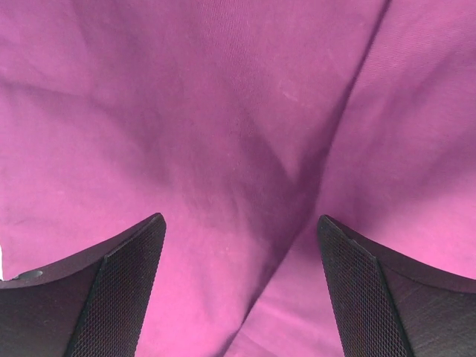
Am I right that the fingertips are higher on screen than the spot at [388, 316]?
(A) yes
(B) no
(A)
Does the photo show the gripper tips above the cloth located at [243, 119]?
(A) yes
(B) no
(B)
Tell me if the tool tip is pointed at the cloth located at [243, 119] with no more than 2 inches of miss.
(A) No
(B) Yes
(B)
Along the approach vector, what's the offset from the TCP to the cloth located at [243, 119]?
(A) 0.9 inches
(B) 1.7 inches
(B)
